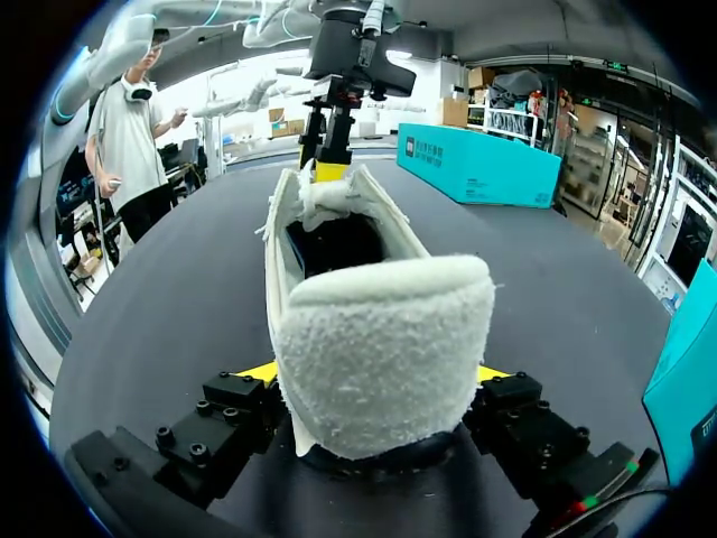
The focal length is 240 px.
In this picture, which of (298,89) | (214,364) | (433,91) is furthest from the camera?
(433,91)

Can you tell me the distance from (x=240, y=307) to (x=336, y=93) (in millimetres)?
209

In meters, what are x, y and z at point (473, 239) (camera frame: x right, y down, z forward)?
(0.133, -0.049, 0.293)

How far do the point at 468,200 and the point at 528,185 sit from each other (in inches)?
6.58

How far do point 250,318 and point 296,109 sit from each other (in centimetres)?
430.0

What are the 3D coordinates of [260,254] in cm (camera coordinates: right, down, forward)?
(-13.3, -2.5, 25.3)

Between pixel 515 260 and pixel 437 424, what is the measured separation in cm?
26.2

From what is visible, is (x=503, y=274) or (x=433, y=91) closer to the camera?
(x=503, y=274)

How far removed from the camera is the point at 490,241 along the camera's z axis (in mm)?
292

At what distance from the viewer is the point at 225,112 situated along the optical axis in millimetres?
1207

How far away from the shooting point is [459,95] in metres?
3.58

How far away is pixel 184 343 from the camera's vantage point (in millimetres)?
145

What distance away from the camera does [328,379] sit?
51mm

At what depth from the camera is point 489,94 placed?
8.610 feet

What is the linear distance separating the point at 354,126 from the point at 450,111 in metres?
1.30

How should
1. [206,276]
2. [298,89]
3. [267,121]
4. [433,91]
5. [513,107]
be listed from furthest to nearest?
[433,91] > [267,121] > [513,107] > [298,89] > [206,276]

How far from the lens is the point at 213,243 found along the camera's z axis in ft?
0.91

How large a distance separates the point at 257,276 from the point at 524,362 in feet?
0.83

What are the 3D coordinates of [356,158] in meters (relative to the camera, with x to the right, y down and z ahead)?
(-0.062, -0.420, 0.765)

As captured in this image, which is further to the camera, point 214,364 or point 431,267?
point 214,364

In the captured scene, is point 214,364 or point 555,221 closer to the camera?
point 214,364

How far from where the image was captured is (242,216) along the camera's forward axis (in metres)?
0.35

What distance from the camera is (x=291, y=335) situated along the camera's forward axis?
0.164 ft
